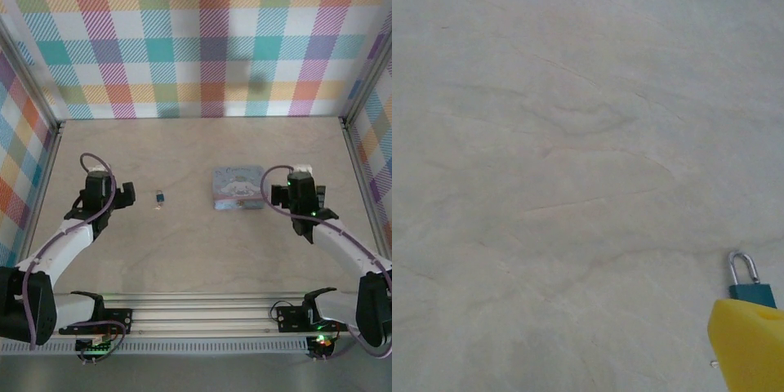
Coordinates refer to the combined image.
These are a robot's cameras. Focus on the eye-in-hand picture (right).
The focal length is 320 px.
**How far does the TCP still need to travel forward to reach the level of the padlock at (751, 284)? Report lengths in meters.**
0.10 m

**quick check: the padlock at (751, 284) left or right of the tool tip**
right

